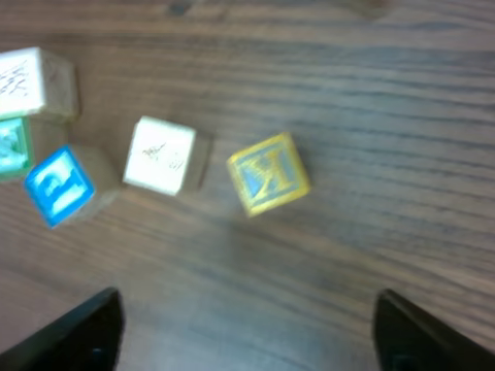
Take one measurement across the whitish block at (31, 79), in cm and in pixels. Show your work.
Real size ≈ 3.4 cm
Edges: (31, 47), (31, 114)
Apparent size = 114 - 47 = 67 px
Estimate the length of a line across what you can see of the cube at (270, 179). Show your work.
Real size ≈ 2.9 cm
Edges: (256, 144), (280, 205)
Apparent size = √((280 - 256)² + (205 - 144)²) = 66 px
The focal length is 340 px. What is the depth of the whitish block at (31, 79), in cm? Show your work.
Distance from the camera = focal length · real size / apparent size = 340 · 3.4 / 67 = 17.3 cm
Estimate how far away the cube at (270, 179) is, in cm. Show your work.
Distance from the camera = focal length · real size / apparent size = 340 · 2.9 / 66 = 14.9 cm
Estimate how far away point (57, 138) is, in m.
0.192
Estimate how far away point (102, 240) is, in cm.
20.0
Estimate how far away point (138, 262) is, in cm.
19.7
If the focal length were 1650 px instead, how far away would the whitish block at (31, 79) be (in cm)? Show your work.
Distance from the camera = focal length · real size / apparent size = 1650 · 3.4 / 67 = 83.7 cm
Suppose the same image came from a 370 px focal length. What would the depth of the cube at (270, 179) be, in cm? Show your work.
Distance from the camera = focal length · real size / apparent size = 370 · 2.9 / 66 = 16.3 cm
